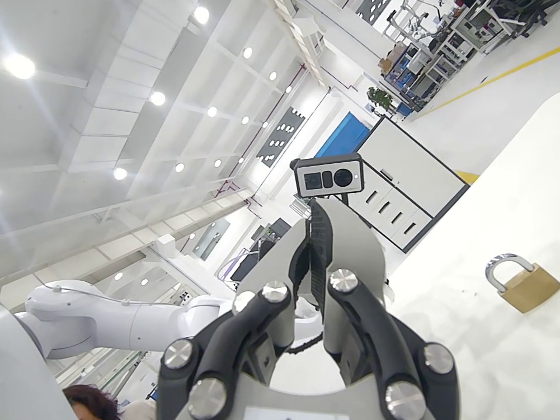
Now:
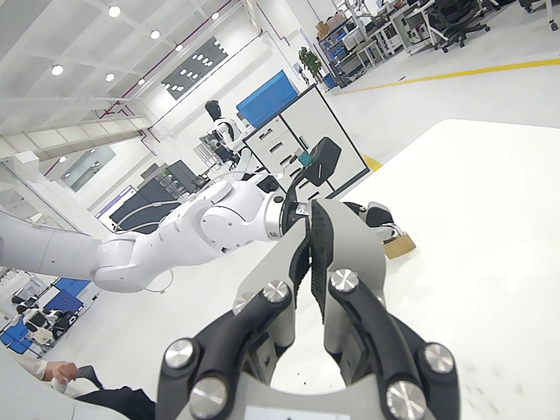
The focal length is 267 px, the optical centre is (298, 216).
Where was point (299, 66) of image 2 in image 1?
[371, 106]
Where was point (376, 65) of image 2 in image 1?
[450, 77]
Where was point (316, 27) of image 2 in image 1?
[378, 65]
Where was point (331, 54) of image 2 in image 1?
[399, 84]
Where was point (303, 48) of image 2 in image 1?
[370, 89]
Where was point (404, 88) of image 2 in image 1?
[490, 88]
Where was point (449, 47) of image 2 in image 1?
[529, 31]
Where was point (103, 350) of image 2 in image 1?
hidden
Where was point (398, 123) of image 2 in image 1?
[494, 126]
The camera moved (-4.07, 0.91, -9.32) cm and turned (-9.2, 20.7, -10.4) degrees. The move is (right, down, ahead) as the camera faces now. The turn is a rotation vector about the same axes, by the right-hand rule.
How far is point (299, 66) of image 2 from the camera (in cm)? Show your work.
In image 1: (371, 106)
Lens distortion: small
Without the rotation = (371, 106) rotated by (9.2, -20.7, 10.4) degrees = (298, 66)
Shift in x = 298 - 299 = -1 px, too small to triangulate
Estimated depth ≈ 609.2 cm
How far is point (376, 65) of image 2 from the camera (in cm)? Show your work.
In image 1: (450, 77)
Lens distortion: small
Without the rotation = (450, 77) rotated by (9.2, -20.7, 10.4) degrees = (372, 63)
Shift in x = 372 - 376 = -4 px, too small to triangulate
Estimated depth ≈ 617.9 cm
